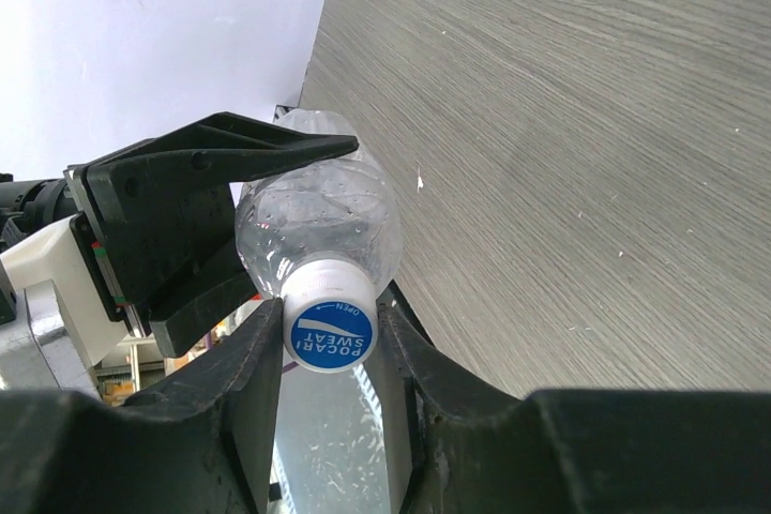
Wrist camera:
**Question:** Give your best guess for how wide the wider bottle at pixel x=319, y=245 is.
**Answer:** That'd be about 6.0 cm.

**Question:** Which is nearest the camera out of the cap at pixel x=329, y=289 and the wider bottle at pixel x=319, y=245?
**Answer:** The cap is closer to the camera.

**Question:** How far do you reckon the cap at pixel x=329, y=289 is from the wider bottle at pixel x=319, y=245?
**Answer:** They're about 3.7 cm apart.

